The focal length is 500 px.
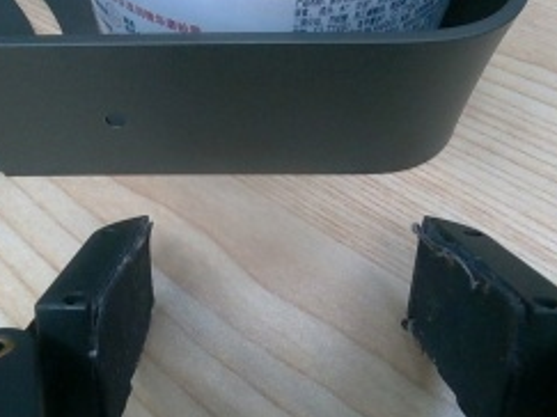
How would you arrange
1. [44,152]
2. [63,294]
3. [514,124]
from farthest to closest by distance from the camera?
1. [514,124]
2. [44,152]
3. [63,294]

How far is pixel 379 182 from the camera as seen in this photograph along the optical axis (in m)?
0.129

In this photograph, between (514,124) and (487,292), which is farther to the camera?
(514,124)

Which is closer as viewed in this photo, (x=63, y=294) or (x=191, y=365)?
(x=63, y=294)

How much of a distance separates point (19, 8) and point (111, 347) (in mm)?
135

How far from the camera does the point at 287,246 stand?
4.59 inches

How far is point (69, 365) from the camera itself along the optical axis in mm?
61

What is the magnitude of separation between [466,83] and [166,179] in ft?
0.235

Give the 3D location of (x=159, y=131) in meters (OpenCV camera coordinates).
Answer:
(-0.027, -0.017, 0.111)

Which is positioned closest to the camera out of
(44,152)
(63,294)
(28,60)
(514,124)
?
(63,294)

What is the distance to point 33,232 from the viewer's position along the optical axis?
11.3 centimetres

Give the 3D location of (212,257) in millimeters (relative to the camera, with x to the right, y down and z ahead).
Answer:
(-15, 11, 113)

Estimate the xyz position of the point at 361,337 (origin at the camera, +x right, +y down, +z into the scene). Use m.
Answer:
(0.017, 0.027, 0.106)

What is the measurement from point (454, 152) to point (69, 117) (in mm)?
96

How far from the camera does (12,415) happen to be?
0.156 feet

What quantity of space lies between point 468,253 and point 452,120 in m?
0.053

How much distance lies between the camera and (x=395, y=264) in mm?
116

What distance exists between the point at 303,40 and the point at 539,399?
6.8 centimetres

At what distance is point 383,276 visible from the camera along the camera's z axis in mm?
114

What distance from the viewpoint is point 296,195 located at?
12.4 cm

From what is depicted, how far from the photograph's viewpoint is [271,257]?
115mm

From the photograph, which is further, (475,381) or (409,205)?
(409,205)
